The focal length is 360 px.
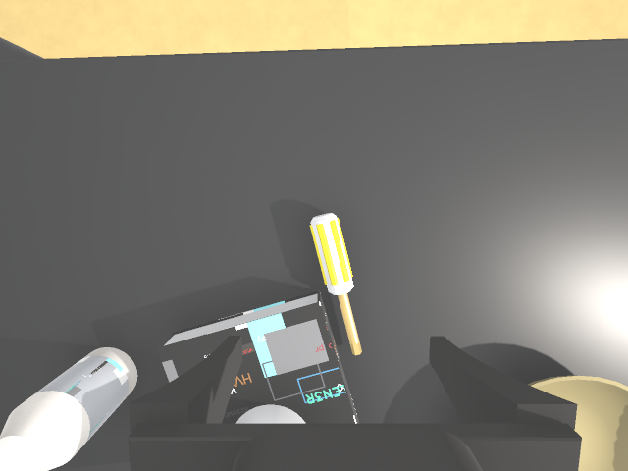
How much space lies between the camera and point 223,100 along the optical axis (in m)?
0.276

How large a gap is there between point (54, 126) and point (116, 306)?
0.492ft

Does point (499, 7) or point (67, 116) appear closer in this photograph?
point (67, 116)

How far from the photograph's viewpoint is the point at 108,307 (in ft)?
0.977

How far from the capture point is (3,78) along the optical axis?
274 millimetres

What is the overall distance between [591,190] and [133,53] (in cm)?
127.7

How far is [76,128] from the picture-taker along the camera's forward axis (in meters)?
0.279

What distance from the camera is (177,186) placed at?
0.933 feet

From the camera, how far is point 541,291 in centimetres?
29.5

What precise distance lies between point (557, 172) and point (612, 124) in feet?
0.175

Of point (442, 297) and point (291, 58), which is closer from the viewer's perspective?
point (291, 58)

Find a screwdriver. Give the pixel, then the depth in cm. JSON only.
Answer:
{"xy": [336, 268], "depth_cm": 27.1}

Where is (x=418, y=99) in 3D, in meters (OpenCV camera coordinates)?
(0.080, -0.104, 0.275)

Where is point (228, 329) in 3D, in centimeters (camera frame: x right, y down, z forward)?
(-6.4, 7.0, 26.9)

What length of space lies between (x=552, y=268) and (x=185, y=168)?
306 millimetres

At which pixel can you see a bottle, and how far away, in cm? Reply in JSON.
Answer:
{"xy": [66, 412], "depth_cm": 22.8}

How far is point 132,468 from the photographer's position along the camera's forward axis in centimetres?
8.5

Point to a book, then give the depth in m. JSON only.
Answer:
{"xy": [274, 360], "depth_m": 0.272}

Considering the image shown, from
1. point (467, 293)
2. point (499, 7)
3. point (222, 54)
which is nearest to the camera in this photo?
point (222, 54)

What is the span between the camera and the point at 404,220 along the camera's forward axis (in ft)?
0.943
